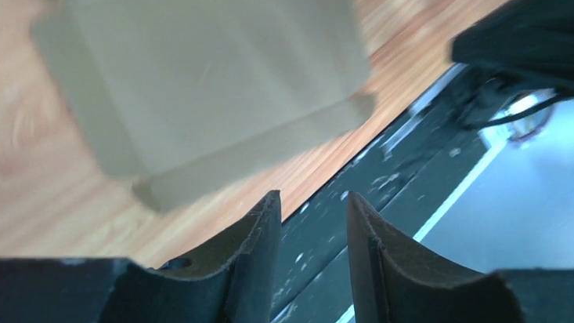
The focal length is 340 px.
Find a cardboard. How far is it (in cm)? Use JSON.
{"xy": [206, 76], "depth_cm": 27.0}
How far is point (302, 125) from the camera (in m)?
0.310
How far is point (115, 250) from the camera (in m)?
0.251
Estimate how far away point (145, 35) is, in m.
0.248
